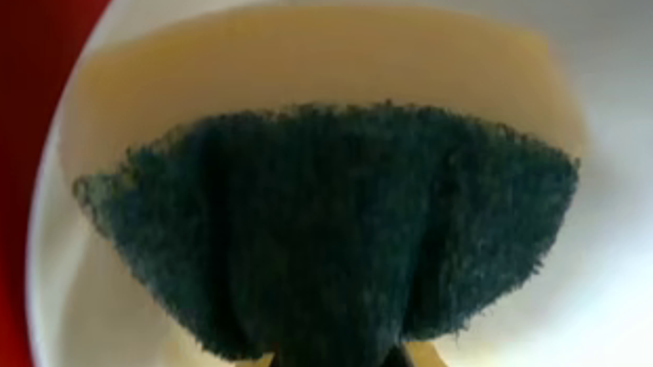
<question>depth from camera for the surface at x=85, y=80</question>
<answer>10.8 cm</answer>
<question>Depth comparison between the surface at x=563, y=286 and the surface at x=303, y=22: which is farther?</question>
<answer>the surface at x=563, y=286</answer>
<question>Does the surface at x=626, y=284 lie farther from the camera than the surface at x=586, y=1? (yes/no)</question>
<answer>yes</answer>
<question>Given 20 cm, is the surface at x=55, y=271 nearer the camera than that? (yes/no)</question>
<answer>yes</answer>
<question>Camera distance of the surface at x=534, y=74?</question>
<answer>11.2 cm</answer>
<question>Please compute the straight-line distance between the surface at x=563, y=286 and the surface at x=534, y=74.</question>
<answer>4.1 cm</answer>
